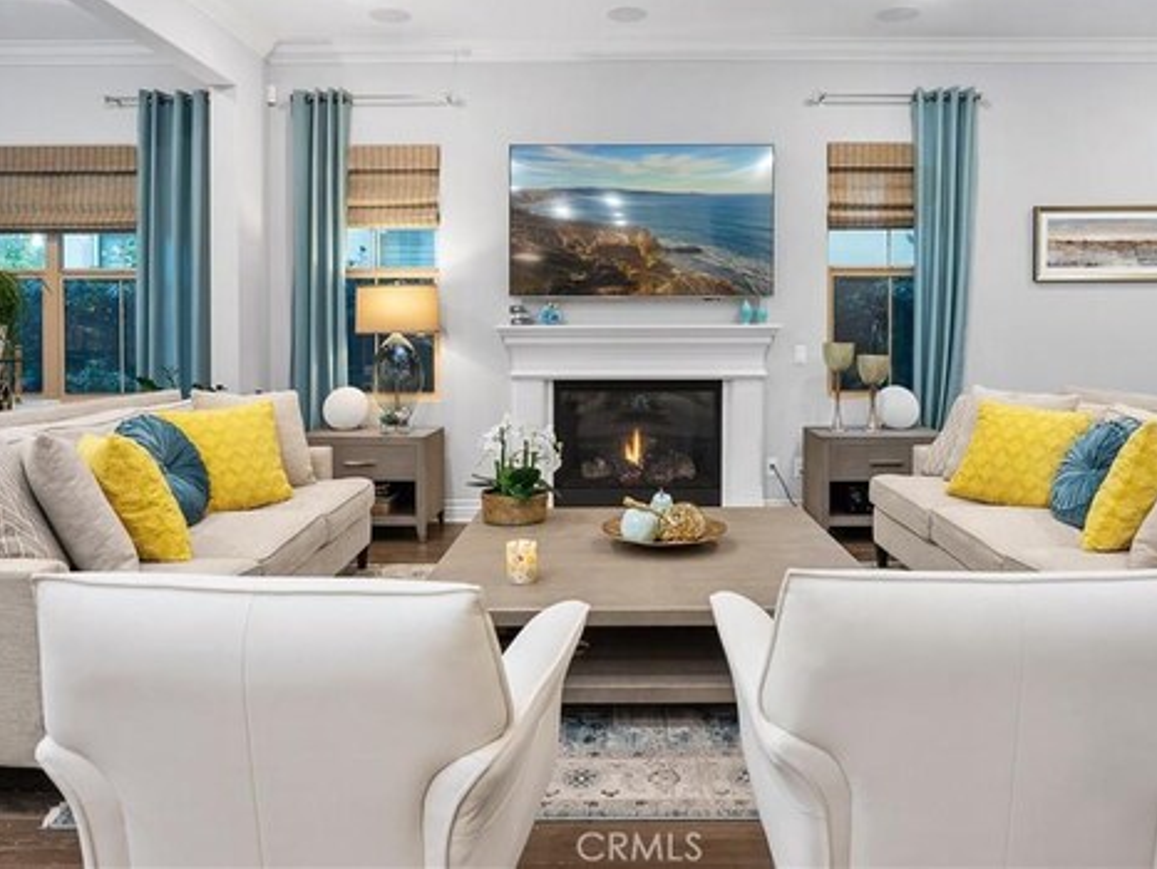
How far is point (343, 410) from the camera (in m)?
4.645
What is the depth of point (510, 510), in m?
3.092
